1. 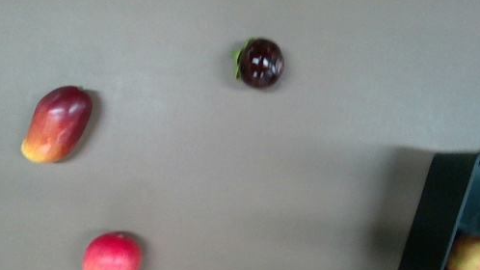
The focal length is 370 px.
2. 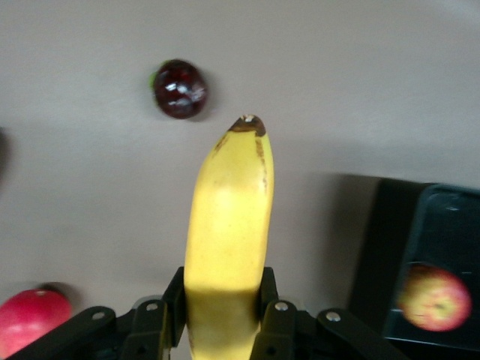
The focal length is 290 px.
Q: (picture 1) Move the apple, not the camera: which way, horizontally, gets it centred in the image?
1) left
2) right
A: 1)
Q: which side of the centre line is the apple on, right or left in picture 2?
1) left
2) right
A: 2)
